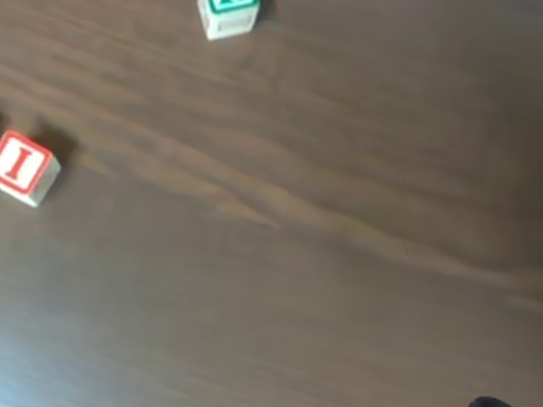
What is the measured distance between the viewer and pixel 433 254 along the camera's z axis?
0.375 m

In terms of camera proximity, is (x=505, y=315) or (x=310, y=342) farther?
(x=505, y=315)

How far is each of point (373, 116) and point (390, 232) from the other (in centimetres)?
7.4

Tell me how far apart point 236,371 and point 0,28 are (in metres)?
0.261

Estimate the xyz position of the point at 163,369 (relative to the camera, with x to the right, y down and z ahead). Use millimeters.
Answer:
(-62, 97, 332)

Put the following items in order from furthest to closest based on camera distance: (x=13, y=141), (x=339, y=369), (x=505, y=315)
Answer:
(x=505, y=315), (x=339, y=369), (x=13, y=141)

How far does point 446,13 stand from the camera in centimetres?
41.3

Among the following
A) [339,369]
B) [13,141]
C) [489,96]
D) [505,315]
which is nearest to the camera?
[13,141]

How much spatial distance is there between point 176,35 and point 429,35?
0.537 feet

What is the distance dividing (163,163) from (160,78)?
0.183 feet

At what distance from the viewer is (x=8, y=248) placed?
330 millimetres

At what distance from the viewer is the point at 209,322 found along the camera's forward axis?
13.48 inches

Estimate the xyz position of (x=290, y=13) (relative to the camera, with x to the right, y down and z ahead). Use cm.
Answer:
(1.0, -12.3, 39.4)

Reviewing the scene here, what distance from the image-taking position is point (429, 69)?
402 mm

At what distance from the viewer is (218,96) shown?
1.224 feet

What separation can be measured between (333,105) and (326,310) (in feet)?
0.419

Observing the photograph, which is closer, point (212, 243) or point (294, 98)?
point (212, 243)

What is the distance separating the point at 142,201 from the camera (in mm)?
350

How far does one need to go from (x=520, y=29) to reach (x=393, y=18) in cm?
8.3

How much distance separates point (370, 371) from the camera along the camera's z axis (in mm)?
353

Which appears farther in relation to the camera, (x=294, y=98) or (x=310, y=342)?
(x=294, y=98)

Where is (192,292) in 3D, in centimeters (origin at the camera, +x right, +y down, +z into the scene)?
(-4.7, 5.3, 34.4)

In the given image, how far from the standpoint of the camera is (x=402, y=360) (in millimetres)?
358
